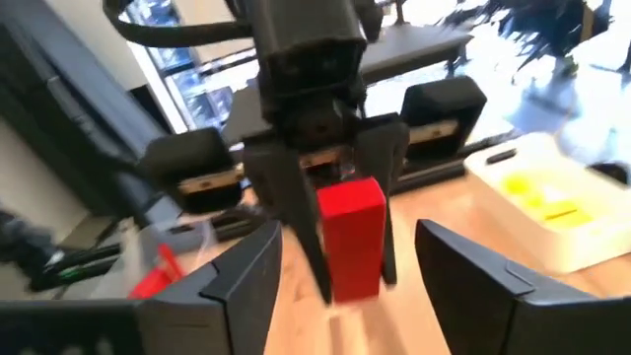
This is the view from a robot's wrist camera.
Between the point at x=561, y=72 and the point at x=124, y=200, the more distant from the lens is the point at x=561, y=72.
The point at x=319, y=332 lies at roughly 41 centimeters from the camera.
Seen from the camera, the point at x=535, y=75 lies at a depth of 295 centimeters.
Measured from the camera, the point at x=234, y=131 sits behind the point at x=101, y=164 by 47 centimeters.
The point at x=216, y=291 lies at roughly 6 centimeters from the camera.
